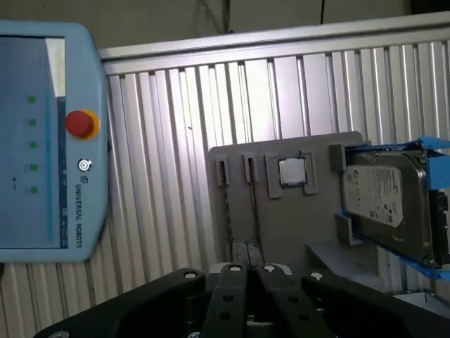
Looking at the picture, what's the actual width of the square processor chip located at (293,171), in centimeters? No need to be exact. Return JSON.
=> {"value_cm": 3}
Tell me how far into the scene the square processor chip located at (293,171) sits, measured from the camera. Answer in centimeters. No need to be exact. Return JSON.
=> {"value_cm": 36}
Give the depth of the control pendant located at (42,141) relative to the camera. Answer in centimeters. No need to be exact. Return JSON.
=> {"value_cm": 34}
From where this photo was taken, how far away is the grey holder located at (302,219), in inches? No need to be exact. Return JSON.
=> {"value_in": 15}
